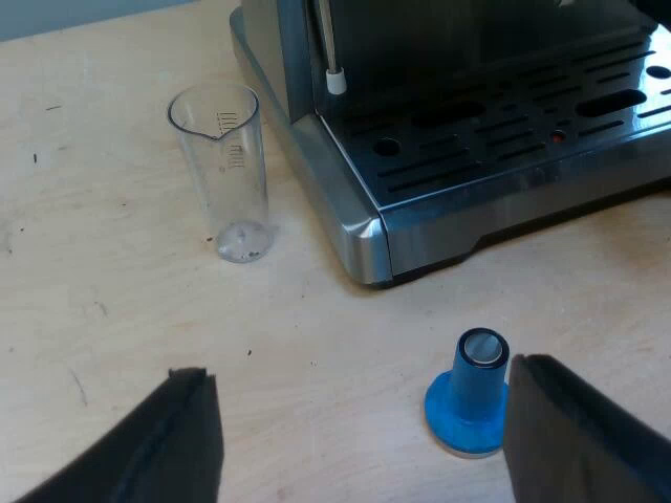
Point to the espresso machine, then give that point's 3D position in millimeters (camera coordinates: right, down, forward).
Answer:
[356, 210], at (8, -36, 395)

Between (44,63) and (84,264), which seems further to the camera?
(44,63)

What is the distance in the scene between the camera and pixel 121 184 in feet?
1.64

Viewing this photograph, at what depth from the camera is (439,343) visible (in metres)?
0.39

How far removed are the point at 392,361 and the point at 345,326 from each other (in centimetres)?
3.9

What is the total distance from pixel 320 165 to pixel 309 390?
15.1cm

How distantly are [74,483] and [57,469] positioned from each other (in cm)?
30.6

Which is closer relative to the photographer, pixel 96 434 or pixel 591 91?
pixel 96 434

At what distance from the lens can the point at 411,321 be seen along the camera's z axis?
40.5 centimetres

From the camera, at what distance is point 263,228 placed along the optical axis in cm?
43.5

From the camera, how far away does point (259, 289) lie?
42.6 centimetres

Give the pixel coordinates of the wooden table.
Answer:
(105,304)

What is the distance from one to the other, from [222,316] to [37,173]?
223 mm

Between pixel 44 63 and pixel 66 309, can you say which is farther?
pixel 44 63

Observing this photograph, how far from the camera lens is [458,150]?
42.8 centimetres

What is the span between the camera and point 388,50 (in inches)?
17.63

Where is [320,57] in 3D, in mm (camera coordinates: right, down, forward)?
(-16, -141, 428)

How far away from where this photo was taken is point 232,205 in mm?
401

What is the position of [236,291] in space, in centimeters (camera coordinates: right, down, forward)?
(-7.2, 1.6, 42.5)
